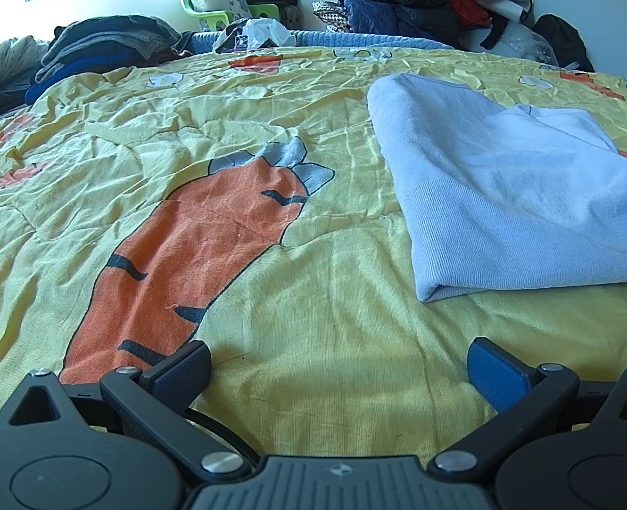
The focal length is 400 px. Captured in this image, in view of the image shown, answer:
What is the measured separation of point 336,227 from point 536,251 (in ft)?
0.337

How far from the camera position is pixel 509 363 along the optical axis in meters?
0.109

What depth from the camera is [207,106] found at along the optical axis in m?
0.357

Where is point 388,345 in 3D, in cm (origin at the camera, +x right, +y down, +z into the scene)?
(2.9, 3.5, 15.1)

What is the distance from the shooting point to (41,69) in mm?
597

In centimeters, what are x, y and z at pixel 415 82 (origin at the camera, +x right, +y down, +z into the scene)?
(8.7, -14.8, 31.3)

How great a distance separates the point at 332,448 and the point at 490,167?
18.5 centimetres

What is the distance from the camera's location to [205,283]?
0.179 metres

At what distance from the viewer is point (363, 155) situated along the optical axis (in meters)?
0.279

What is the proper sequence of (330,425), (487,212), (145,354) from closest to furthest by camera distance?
(330,425) < (145,354) < (487,212)

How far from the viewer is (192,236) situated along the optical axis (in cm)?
20.7

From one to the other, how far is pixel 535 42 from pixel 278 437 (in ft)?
5.808

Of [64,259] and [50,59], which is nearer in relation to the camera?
[64,259]

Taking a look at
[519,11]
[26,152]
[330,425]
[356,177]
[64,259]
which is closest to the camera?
[330,425]

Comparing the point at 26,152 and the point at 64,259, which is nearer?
the point at 64,259

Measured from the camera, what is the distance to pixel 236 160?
0.932ft

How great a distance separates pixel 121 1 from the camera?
1.678 m

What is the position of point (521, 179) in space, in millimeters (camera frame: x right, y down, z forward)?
(119, -43, 204)

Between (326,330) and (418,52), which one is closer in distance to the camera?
(326,330)

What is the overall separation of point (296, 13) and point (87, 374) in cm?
267.0

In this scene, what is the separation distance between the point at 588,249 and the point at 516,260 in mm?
40

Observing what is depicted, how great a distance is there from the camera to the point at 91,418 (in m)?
0.083

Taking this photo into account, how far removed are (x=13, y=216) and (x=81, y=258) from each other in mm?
110
